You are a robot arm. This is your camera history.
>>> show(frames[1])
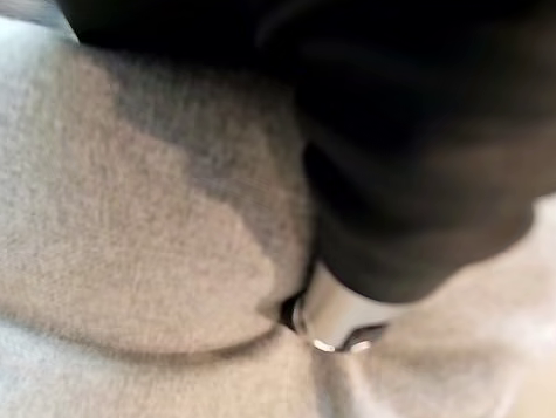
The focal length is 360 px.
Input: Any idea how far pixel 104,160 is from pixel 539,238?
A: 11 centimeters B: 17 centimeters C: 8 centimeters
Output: A
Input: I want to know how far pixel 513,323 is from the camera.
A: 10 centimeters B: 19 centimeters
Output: A
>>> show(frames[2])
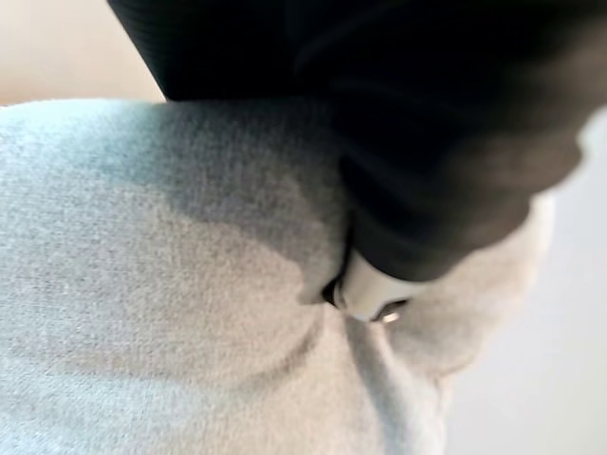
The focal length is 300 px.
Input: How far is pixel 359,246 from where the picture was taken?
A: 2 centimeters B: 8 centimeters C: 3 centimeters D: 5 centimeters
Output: B
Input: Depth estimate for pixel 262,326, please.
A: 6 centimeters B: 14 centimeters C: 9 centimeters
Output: C
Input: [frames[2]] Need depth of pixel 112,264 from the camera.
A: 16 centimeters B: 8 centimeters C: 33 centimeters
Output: B
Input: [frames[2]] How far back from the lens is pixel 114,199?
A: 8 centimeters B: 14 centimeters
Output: A
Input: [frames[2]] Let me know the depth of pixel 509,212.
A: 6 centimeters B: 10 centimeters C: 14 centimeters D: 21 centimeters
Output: A
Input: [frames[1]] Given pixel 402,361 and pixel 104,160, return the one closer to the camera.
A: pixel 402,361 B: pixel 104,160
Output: B
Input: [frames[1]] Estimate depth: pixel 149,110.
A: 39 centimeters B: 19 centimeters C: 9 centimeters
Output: C
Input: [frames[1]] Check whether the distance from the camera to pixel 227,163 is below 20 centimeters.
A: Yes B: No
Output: A
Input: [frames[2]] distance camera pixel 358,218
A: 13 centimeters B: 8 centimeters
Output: B
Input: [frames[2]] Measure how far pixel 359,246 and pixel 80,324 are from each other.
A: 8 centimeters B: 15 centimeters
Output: A
